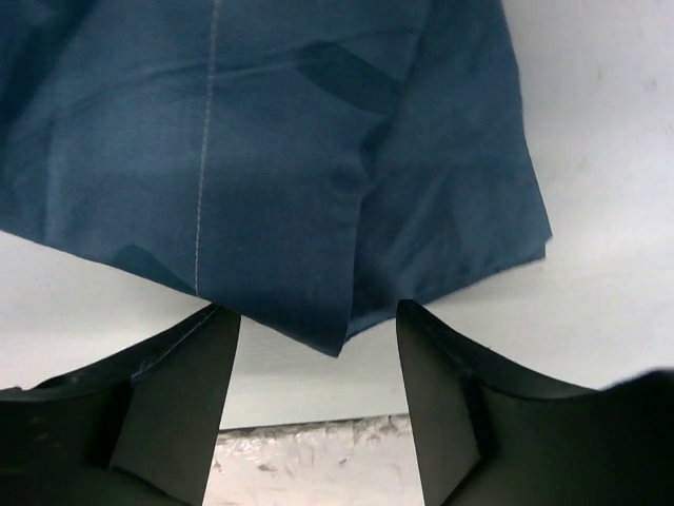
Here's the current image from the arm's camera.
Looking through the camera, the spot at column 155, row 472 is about 8.2 centimeters away.
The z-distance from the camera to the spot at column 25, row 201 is 12.6 centimeters.
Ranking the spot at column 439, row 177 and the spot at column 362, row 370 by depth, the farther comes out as the spot at column 362, row 370.
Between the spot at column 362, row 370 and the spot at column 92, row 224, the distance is 11.8 centimeters.
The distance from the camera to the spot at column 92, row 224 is 13.1 centimeters.
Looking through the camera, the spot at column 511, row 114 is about 11.9 centimeters away.
